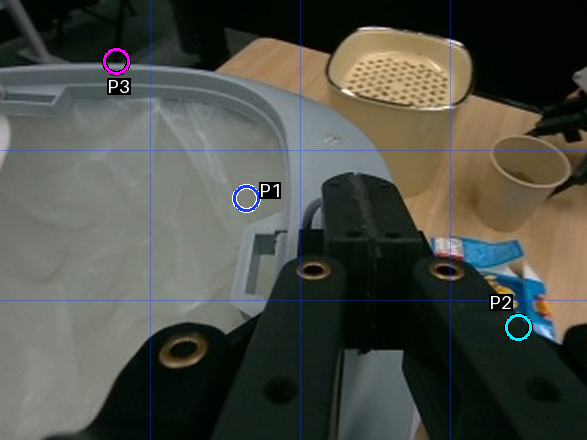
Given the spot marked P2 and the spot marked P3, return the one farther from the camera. the spot marked P3
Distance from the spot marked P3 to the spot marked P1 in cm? 193.7 cm
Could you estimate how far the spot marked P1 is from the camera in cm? 20.4 cm
